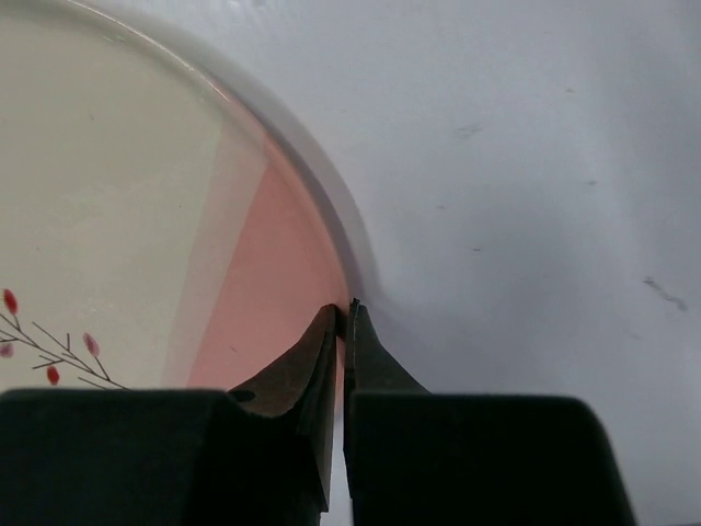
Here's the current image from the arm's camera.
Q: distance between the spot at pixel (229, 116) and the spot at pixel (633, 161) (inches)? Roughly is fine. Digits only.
5
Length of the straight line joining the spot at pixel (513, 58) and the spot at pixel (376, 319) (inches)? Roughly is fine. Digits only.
4
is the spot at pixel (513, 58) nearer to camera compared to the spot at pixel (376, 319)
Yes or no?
Yes.
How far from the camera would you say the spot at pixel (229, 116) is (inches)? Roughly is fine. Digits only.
5
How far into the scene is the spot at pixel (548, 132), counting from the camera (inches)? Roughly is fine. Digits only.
5
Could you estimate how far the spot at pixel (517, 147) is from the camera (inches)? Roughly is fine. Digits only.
5
